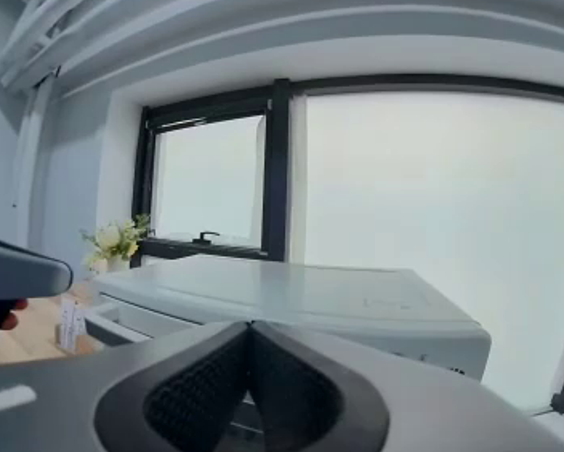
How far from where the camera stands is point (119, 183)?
47.04 inches

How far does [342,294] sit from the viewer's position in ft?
0.874

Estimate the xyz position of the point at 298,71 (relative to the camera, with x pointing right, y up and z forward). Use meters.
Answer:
(0.095, 0.723, 1.007)

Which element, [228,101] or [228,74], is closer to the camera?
[228,74]

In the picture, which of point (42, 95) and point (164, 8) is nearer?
point (164, 8)

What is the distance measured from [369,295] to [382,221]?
2.870 feet

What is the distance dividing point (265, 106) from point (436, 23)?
84.8cm

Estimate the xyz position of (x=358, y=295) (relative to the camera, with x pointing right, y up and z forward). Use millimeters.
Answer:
(84, -77, 261)

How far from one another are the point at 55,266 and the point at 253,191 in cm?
111.9

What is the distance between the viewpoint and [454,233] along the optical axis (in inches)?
38.28

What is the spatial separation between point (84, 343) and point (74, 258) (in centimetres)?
101.5

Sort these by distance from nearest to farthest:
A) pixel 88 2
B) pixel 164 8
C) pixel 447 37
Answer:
pixel 447 37
pixel 164 8
pixel 88 2

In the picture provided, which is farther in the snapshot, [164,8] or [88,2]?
[88,2]

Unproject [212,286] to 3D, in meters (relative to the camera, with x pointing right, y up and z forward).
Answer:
(-0.080, -0.071, 0.271)

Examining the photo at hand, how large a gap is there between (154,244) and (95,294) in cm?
117.1

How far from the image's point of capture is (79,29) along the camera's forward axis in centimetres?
72.2

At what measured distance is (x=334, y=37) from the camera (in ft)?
2.541

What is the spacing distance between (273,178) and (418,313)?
0.944 metres

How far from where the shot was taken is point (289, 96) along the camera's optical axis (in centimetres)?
106.7

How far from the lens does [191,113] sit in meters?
1.240

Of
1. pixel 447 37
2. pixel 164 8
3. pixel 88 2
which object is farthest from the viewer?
pixel 88 2

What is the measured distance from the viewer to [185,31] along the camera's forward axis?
3.080 ft

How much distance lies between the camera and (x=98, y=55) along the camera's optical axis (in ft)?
3.241
